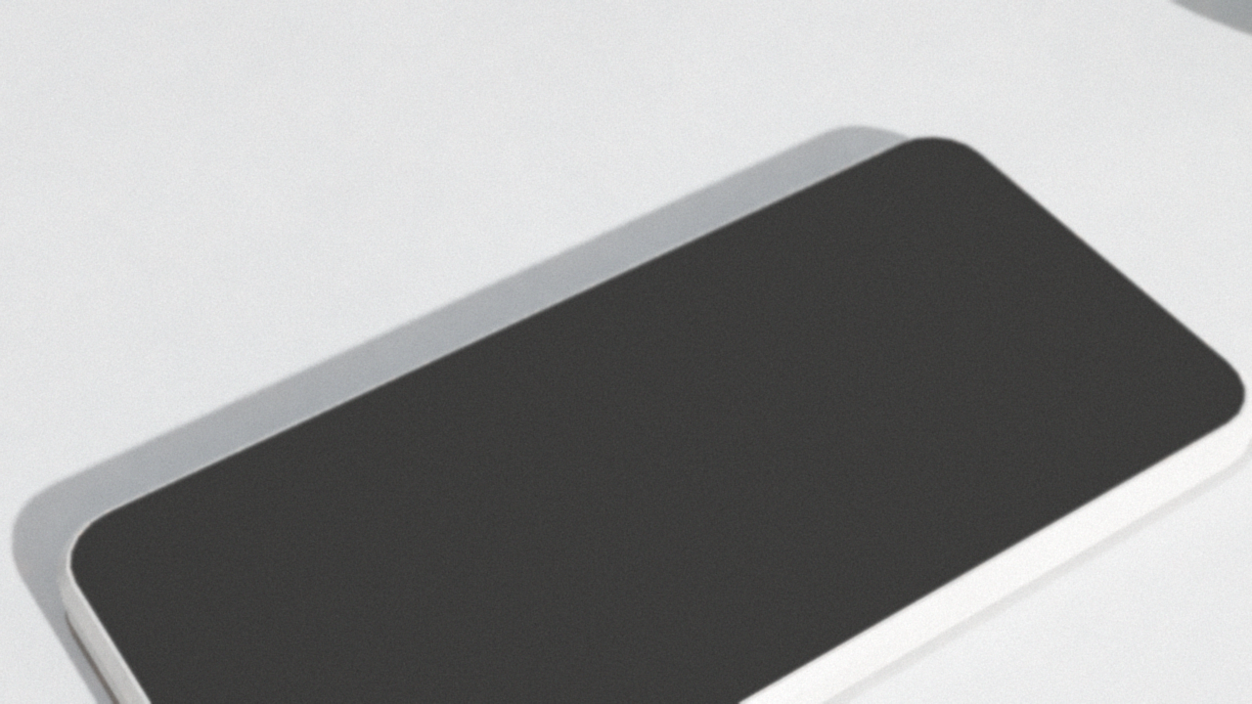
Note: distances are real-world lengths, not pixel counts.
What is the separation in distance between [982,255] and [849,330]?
0.99 inches

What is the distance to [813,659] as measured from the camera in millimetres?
265

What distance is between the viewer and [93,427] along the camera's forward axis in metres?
0.302

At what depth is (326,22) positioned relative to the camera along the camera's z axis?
1.198 feet

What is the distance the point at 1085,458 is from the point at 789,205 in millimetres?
61

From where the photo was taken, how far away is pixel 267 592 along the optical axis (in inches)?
10.72

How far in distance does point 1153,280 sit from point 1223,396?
3.2 cm

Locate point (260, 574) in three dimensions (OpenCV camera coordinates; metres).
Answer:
(-0.046, 0.028, 0.274)

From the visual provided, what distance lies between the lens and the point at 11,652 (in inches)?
10.86

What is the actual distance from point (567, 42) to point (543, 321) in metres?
0.073

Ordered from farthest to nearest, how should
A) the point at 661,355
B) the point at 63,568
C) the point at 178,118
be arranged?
the point at 178,118 > the point at 661,355 > the point at 63,568

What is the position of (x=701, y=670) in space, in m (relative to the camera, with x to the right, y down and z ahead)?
(0.009, 0.038, 0.264)

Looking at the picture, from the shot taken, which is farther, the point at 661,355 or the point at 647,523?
the point at 661,355

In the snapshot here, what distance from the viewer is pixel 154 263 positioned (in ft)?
1.066

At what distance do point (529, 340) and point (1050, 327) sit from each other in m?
0.072

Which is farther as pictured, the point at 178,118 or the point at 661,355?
the point at 178,118

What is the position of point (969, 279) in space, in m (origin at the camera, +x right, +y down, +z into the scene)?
(0.049, -0.010, 0.311)

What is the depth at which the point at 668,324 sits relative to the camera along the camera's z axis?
305 millimetres

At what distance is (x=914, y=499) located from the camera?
0.283m

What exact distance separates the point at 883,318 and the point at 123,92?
0.431 ft

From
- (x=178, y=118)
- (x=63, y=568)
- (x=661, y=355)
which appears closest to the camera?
(x=63, y=568)

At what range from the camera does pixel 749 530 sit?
0.916ft

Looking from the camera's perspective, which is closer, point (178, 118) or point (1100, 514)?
point (1100, 514)
